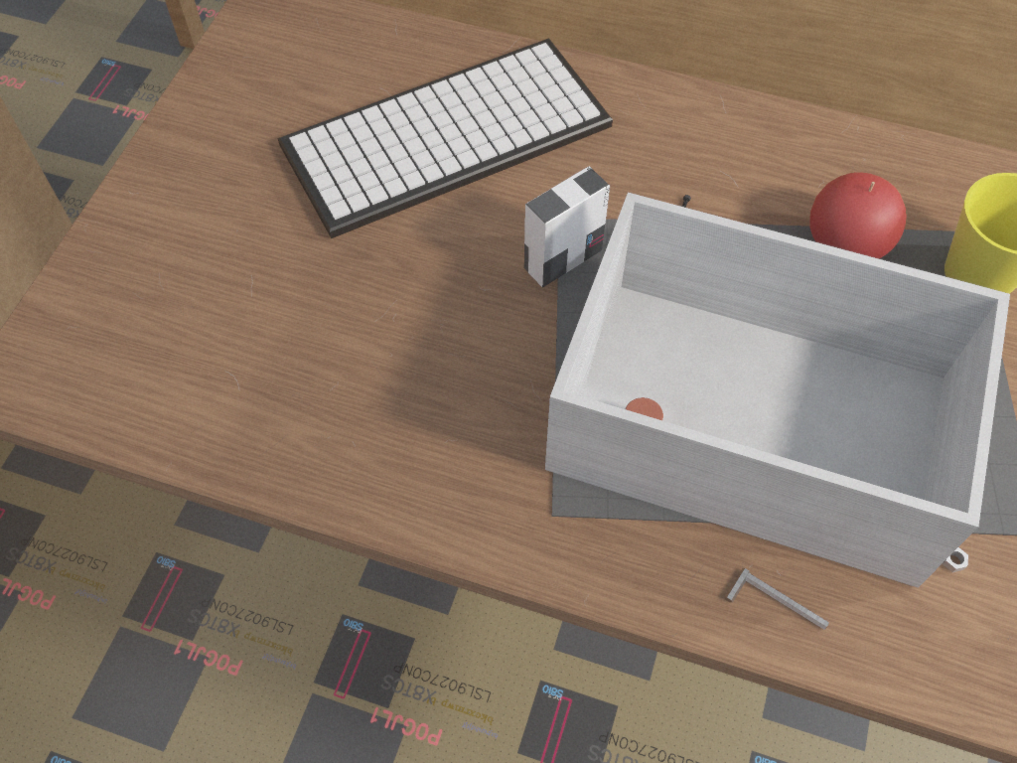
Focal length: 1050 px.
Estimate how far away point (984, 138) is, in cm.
127.8
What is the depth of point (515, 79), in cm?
105.8
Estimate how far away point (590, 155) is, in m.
1.03
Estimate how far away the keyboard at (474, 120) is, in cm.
105.4
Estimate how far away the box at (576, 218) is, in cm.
90.0
